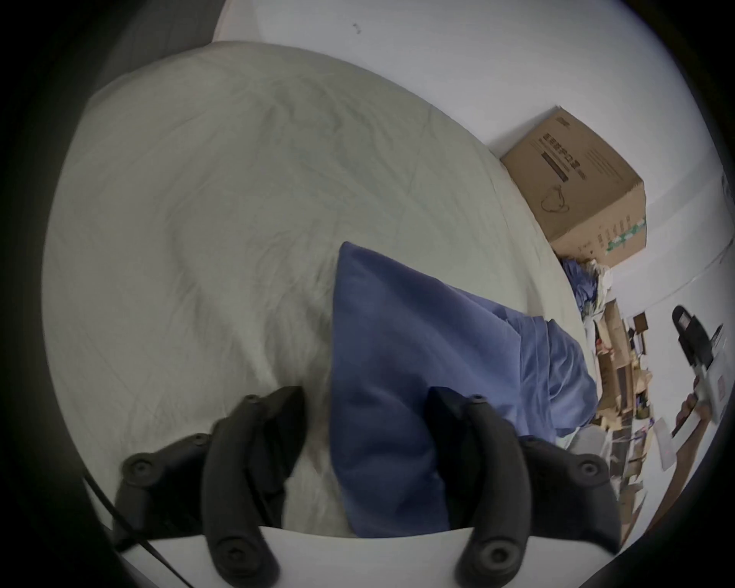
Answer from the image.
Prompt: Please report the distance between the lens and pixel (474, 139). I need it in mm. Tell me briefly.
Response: The camera is separated from pixel (474, 139) by 696 millimeters.

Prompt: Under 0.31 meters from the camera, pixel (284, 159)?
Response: Yep.

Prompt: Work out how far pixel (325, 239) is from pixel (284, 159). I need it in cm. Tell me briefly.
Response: The estimated distance from pixel (284, 159) to pixel (325, 239) is 8.8 centimeters.

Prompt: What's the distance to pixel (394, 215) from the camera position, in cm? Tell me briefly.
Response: The depth of pixel (394, 215) is 18.7 centimeters.

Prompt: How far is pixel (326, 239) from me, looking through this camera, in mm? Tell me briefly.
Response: The distance between the lens and pixel (326, 239) is 142 millimeters.

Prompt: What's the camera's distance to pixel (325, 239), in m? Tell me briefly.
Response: In camera coordinates, pixel (325, 239) has a depth of 0.142 meters.

